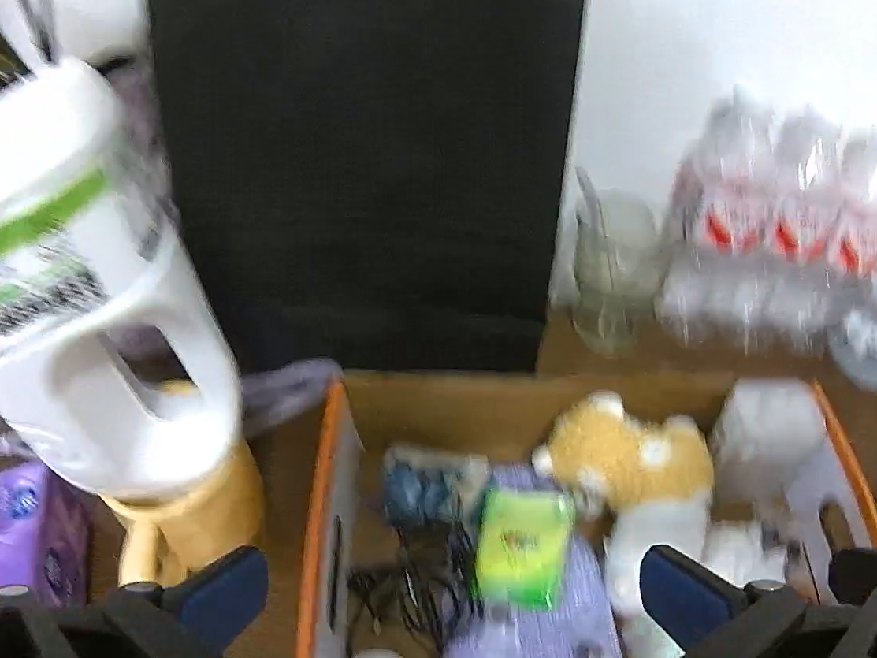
> In the real world, how wide is the green tissue pack at (521, 541)? (Unit: cm) A rough figure will do.
About 5 centimetres.
> Which of the orange-edged cardboard box at (319, 533) and the yellow-and-white plush toy at (639, 462) is at the greater distance from the camera?
The yellow-and-white plush toy.
> Which is farther out, the white jug at (55, 313) or the purple tissue pack at (24, 533)?
The purple tissue pack.
> What is the Euclidean distance between the white jug at (55, 313) and the purple tissue pack at (24, 533)? (Unit: cm) A rough figure will do.
About 17 centimetres.
> What distance separates the purple cloth at (529, 644) from the camera? (Unit: cm) A rough figure will do.
About 30 centimetres.
